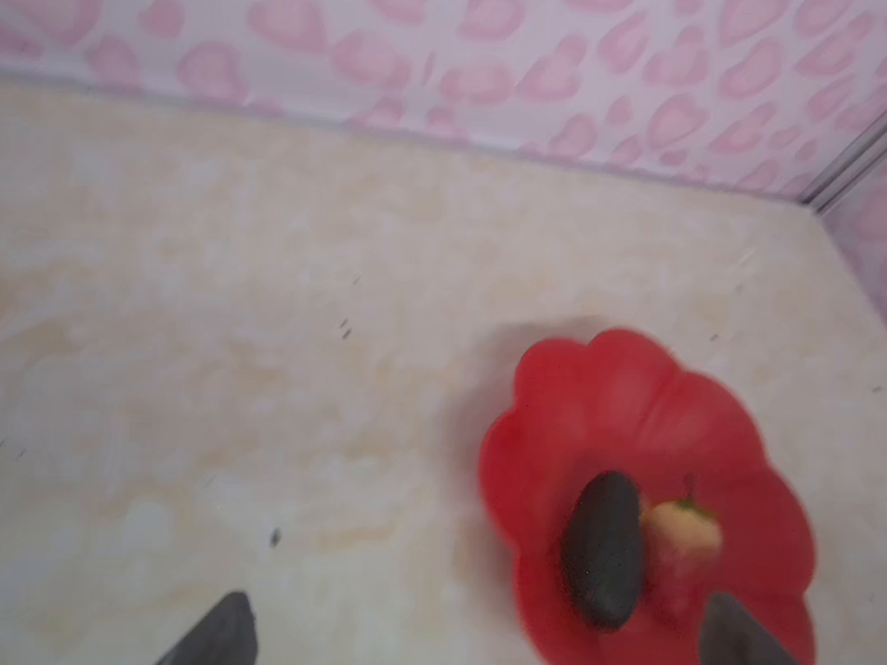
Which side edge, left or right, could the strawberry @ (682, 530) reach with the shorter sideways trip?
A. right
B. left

A

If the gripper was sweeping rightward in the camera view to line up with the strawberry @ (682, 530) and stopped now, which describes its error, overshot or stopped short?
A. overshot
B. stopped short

B

